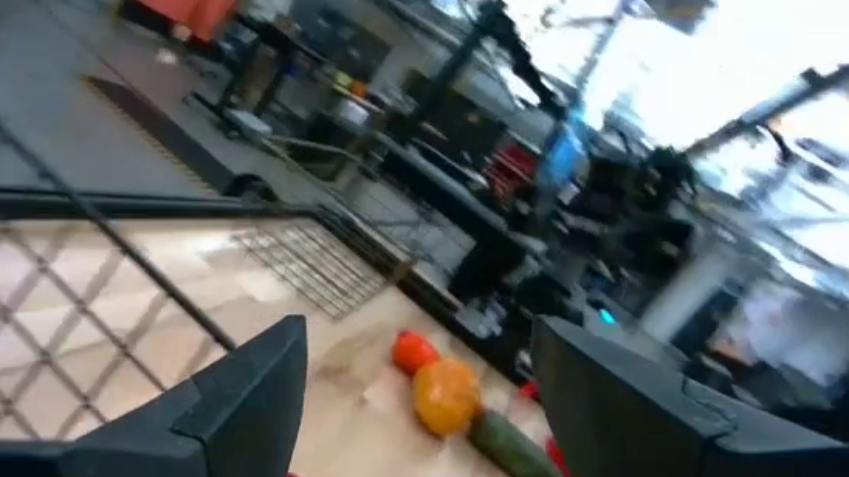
### Which way is the orange tomato at (x=445, y=383) from the fingertips, left or right, and how far? Roughly is fine.
Right by 0.05 m

### Vertically, in the gripper's view, how far is the orange tomato at (x=445, y=383) from the jaws' center line? Roughly is fine.
Down by 0.23 m

